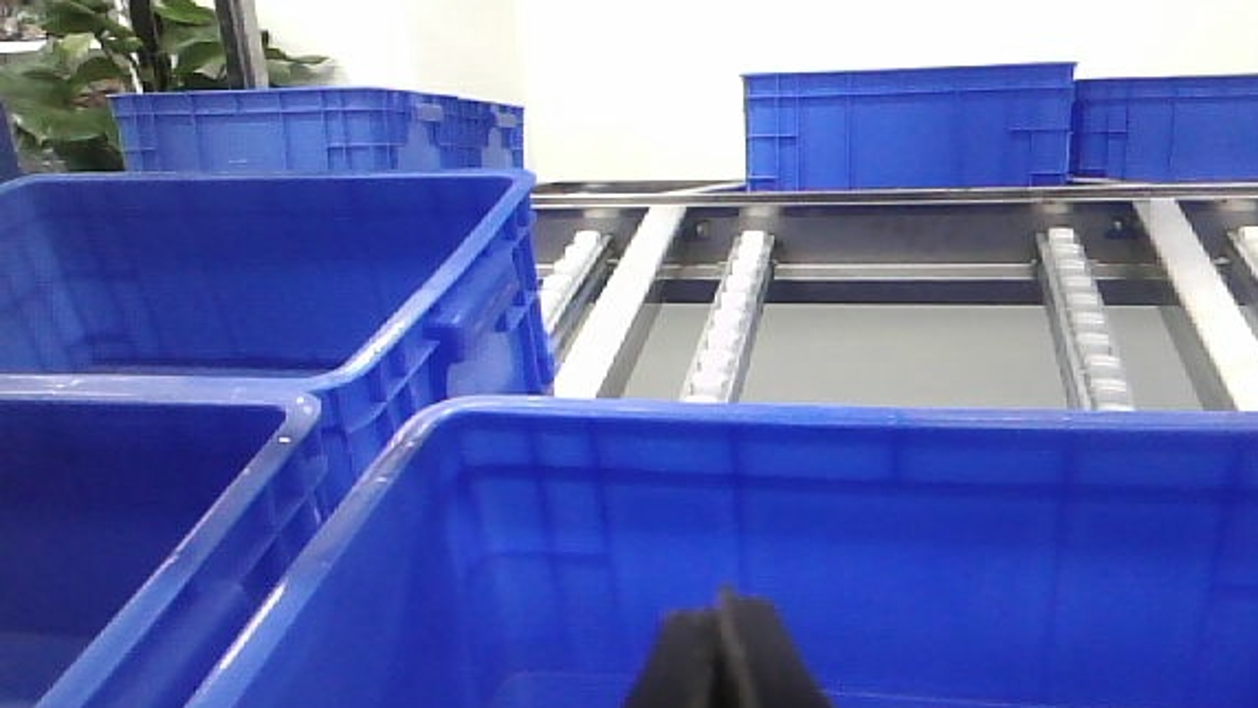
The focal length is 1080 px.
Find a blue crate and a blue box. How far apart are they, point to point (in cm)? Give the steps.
Blue crate: pixel (931, 128), depth ≈ 142.2 cm
Blue box: pixel (300, 128), depth ≈ 147.8 cm
Difference in the image plane ≈ 84.5 cm
Depth difference = 147.8 − 142.2 = 5.6 cm
Distance = √(difference in the image plane² + depth difference²) = √(84.5² + 5.6²) = 84.7 cm
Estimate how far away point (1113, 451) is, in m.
0.445
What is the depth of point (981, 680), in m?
0.515
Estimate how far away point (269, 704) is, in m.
0.357
